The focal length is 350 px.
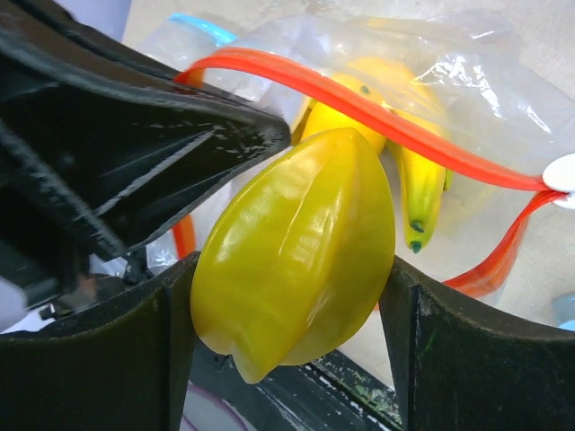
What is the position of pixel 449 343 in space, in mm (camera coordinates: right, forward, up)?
(35, 78, -28)

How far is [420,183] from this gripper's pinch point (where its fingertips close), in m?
0.102

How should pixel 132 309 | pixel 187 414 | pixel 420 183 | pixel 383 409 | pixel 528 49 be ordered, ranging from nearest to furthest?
pixel 132 309 < pixel 420 183 < pixel 528 49 < pixel 383 409 < pixel 187 414

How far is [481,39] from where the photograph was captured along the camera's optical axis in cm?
27.7

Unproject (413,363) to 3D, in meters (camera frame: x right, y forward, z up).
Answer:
(0.035, 0.102, -0.041)

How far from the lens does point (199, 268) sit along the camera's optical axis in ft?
0.355

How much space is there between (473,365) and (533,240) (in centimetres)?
25.1

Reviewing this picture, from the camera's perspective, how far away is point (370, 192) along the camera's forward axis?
4.06 inches

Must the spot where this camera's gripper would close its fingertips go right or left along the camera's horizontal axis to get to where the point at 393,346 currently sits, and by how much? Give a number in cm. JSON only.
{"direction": "right", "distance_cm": 3.6}

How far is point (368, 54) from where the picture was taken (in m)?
0.321

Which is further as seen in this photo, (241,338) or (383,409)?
(383,409)

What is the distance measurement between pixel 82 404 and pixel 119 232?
6.9 cm

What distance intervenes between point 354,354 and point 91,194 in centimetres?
30.5

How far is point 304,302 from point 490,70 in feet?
0.896

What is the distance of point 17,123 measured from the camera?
0.086 meters

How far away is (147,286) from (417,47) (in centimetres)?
30.0

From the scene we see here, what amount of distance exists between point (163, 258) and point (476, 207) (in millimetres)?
365

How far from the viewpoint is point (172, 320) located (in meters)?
0.104

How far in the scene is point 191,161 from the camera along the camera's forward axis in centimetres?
13.0

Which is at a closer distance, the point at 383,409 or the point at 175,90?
the point at 175,90

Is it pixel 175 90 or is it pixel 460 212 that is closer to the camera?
pixel 175 90

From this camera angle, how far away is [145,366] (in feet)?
0.283

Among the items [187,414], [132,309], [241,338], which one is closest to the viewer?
[132,309]

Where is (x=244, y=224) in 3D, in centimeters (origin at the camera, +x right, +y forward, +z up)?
(-1.4, 10.2, -0.1)

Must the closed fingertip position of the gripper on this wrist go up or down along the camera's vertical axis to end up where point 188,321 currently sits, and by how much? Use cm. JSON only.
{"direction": "down", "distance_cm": 1.9}

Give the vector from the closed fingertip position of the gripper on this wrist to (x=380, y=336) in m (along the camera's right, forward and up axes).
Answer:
(0.084, 0.186, -0.095)

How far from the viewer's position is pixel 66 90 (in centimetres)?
9.2
